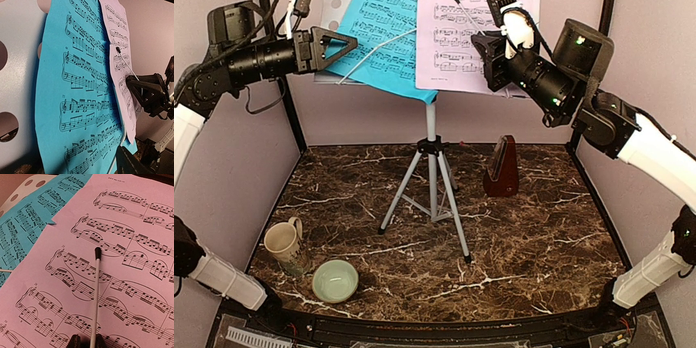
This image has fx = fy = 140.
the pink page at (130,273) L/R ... right
